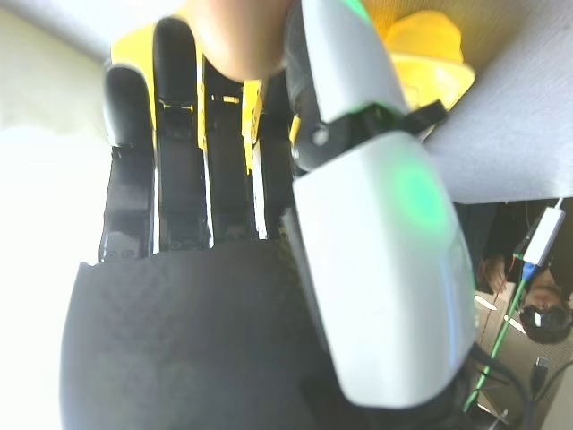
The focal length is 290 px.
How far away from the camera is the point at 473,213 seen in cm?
81.5

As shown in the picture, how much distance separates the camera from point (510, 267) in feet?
2.982
